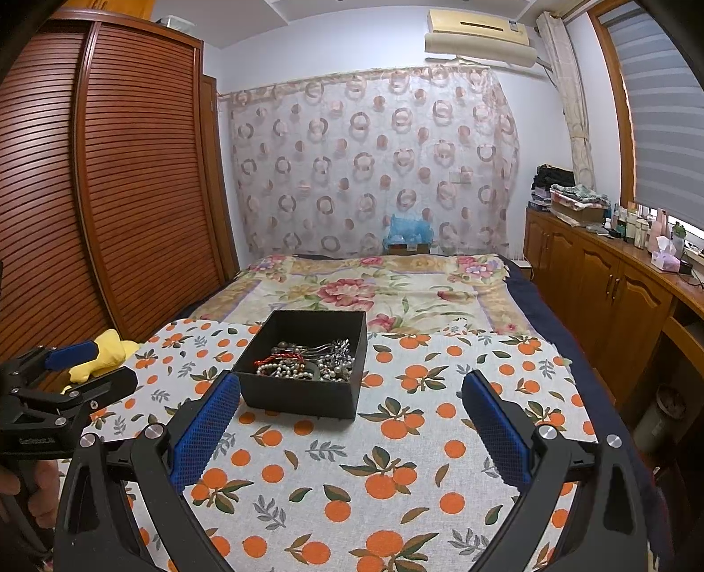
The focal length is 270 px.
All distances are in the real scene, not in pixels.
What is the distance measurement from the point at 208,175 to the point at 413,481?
4.892ft

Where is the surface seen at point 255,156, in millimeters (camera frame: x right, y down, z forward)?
(-797, -1082, 2009)

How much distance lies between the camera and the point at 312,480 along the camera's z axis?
0.194 metres

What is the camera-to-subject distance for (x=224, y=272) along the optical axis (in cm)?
140.5

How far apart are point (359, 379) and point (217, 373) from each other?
20.0cm

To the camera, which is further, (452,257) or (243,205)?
(243,205)

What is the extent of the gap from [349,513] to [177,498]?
0.187 meters

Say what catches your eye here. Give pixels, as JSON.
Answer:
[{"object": "slatted wooden wardrobe", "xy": [108, 176]}]

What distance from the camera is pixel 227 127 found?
1.923m

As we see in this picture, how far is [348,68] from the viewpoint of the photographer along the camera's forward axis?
1.639 metres

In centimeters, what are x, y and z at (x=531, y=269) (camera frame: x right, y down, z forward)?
(140.4, -14.7, 181.6)

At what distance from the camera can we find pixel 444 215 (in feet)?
6.525

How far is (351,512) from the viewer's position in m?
0.165

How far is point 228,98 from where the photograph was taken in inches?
71.21

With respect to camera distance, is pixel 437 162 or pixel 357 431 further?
pixel 437 162

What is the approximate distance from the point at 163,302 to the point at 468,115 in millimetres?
2231

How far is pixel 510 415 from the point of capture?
0.234ft

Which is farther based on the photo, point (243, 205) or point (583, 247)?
point (243, 205)
